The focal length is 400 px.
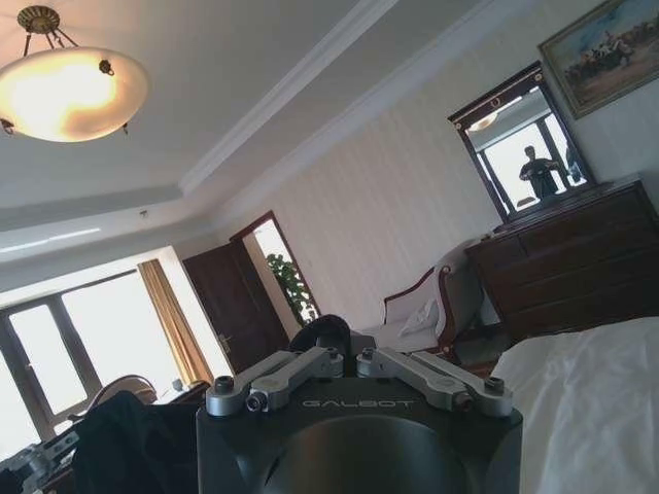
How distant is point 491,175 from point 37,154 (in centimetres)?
316.1

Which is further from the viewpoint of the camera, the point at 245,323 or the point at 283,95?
the point at 245,323

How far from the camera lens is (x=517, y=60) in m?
2.871

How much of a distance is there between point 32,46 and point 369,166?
266.2 centimetres

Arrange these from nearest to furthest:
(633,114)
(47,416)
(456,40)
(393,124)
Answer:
(633,114) < (456,40) < (393,124) < (47,416)

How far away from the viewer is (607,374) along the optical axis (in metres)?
1.108

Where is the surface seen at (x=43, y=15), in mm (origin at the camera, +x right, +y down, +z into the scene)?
(-1125, -947, 1598)

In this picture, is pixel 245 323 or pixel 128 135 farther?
pixel 245 323

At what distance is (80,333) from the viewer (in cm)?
448.5

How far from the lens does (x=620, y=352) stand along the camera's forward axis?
46.32 inches

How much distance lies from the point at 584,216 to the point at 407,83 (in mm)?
1751

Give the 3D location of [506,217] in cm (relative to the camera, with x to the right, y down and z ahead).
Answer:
(142.3, -26.4, 313.2)

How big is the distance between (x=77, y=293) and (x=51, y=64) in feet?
12.813

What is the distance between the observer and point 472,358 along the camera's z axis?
3260 millimetres

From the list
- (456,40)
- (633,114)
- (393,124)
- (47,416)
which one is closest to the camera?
(633,114)

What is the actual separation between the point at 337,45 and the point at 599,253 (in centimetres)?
215.4

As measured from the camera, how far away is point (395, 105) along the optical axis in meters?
3.484

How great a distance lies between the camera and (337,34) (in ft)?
8.627

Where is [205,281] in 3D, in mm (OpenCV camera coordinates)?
(-1418, 361, 4795)

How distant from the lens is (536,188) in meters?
2.978

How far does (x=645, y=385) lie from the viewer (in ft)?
3.275

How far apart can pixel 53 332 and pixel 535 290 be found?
4.726 metres

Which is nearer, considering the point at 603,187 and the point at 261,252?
the point at 603,187
